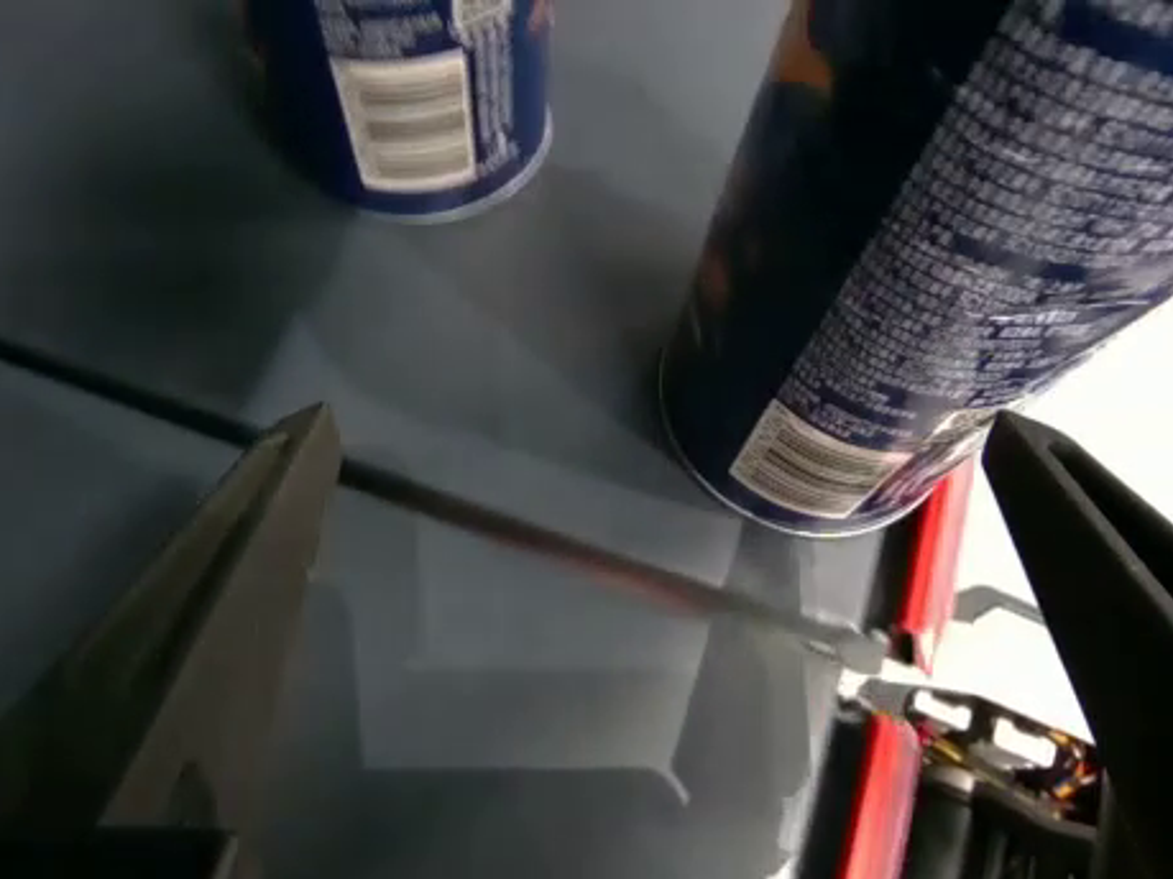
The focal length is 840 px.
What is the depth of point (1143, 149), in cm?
8.0
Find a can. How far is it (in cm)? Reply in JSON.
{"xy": [405, 80], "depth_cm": 16.0}
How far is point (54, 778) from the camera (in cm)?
6.9
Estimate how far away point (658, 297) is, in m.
0.196
